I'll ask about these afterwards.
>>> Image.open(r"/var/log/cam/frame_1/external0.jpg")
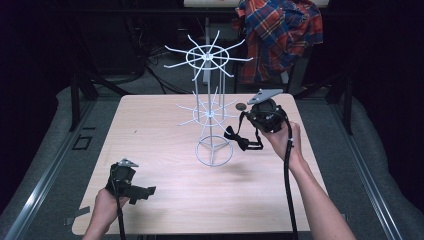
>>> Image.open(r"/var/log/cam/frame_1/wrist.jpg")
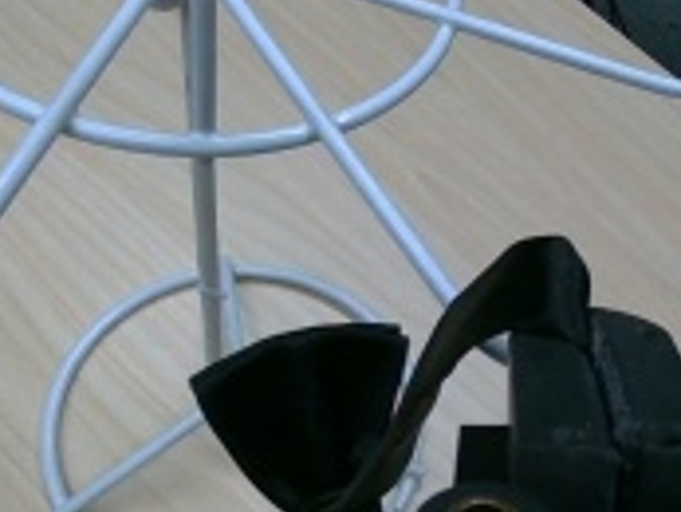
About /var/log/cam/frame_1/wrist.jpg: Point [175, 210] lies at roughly 38.7 cm from the camera.
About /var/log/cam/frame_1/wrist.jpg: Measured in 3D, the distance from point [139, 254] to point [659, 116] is 27.4 cm.
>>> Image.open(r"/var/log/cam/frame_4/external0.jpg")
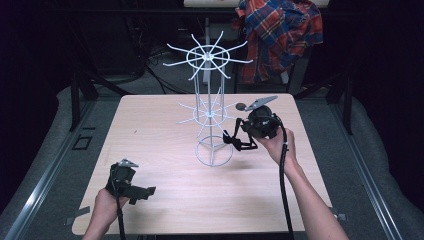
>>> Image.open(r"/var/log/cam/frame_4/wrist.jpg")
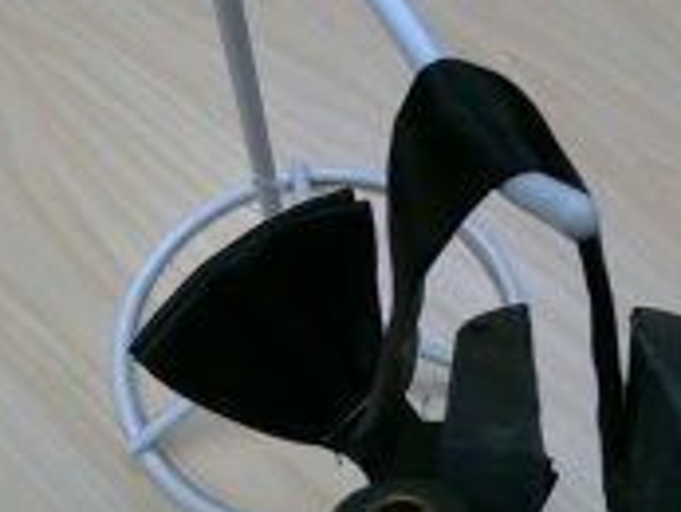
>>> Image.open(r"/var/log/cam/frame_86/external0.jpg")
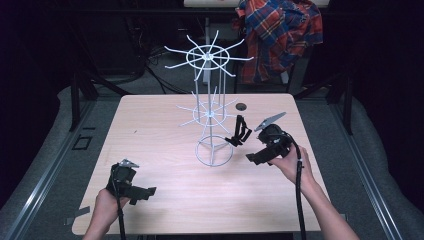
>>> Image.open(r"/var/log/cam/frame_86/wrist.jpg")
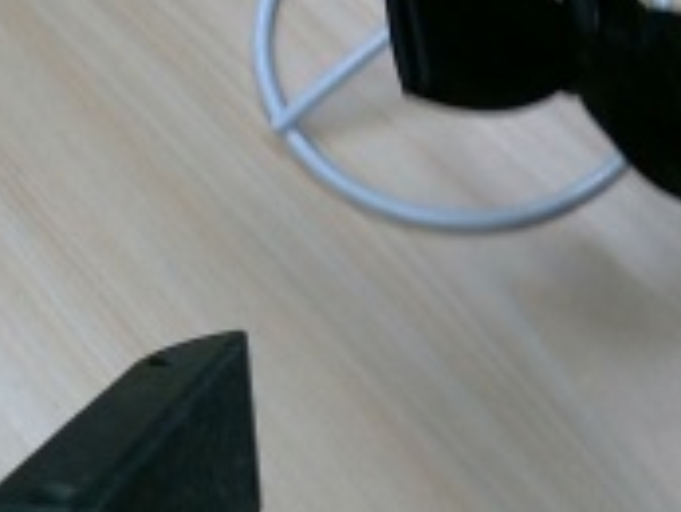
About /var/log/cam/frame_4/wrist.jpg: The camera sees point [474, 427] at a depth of 7.8 cm.
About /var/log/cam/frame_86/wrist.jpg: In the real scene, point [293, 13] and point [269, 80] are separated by 2.9 cm, point to point.
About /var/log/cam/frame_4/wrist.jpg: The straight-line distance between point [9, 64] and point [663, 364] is 33.1 cm.
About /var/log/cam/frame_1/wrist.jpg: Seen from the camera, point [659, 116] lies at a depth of 44.8 cm.
